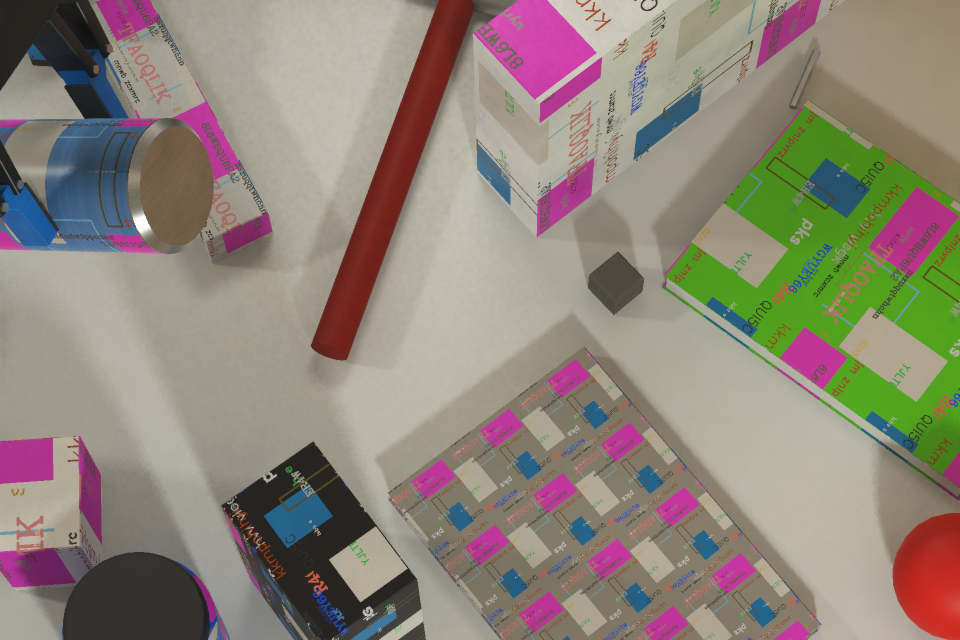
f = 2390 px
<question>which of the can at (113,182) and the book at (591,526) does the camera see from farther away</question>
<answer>The book</answer>
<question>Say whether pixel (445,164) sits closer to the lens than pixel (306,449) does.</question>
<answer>No</answer>
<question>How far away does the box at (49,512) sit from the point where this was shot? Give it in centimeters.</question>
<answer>Approx. 140 centimeters</answer>
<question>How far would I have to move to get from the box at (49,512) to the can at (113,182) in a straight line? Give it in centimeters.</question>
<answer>Approx. 32 centimeters</answer>
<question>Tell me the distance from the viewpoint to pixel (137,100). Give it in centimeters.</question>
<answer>Approx. 155 centimeters</answer>
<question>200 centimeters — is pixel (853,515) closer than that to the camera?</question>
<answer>Yes</answer>
